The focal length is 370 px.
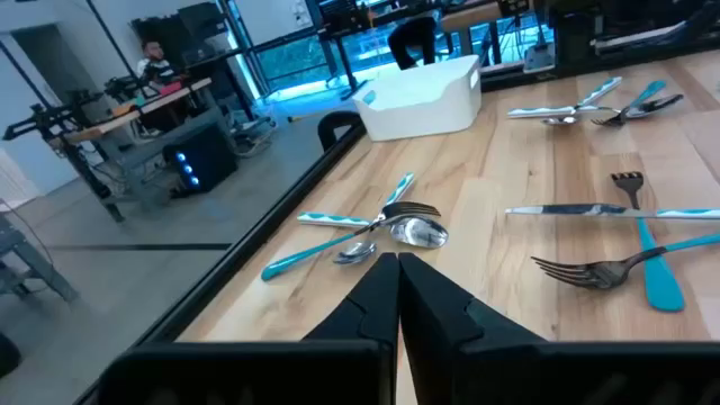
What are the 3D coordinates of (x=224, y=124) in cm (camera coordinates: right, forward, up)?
(-135.1, 352.2, 79.2)

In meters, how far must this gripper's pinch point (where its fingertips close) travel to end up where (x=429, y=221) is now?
0.27

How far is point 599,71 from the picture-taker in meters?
0.59

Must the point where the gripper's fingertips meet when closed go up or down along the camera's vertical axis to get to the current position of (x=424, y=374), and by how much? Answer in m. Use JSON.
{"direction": "down", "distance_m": 0.017}

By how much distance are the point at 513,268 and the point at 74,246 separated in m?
3.90

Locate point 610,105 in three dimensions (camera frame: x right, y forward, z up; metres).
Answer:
(0.329, 0.481, 0.135)

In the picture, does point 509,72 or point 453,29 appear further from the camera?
point 453,29

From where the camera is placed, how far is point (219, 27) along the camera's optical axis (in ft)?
12.41

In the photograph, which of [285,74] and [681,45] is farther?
[285,74]

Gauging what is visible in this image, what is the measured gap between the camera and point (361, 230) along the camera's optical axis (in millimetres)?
395

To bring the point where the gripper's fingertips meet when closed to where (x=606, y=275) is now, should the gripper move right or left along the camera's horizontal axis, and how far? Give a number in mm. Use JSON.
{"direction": "right", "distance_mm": 160}

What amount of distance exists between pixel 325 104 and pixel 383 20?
1.16 meters

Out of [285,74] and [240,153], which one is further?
[285,74]

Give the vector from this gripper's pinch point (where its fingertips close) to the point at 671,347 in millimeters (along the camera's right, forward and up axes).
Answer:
(20, -75, 5)

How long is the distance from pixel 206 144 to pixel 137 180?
63.6cm

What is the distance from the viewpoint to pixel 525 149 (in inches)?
17.82

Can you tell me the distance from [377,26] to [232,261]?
4145mm

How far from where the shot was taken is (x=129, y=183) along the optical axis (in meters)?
2.98

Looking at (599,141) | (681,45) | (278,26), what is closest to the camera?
(599,141)

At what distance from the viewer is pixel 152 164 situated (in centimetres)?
337.4

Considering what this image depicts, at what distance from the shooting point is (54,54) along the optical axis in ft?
13.00

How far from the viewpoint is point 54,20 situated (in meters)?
3.88

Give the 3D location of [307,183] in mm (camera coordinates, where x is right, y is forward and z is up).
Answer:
(-84, 549, 33)

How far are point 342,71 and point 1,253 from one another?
397.8cm

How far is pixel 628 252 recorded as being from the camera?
10.70 inches

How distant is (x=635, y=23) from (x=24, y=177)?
542.1 cm

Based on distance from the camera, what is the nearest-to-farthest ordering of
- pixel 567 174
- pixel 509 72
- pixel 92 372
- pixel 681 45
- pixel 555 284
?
1. pixel 555 284
2. pixel 567 174
3. pixel 681 45
4. pixel 509 72
5. pixel 92 372
